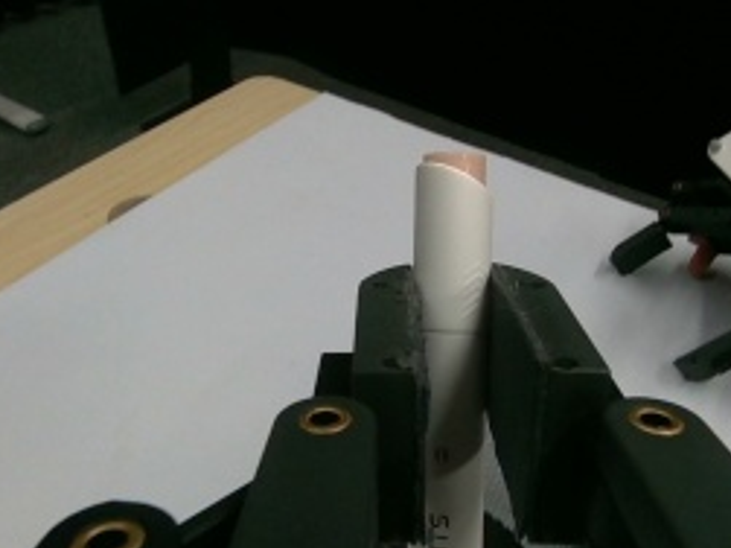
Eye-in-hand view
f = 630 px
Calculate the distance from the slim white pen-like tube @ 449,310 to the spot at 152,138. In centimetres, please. I get 52.2 cm.
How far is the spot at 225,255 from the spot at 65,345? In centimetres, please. Approximately 11.3 cm.
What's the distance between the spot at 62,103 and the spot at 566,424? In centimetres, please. I'd say 216.0 cm.
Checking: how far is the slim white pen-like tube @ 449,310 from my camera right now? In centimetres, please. About 10.2 cm.
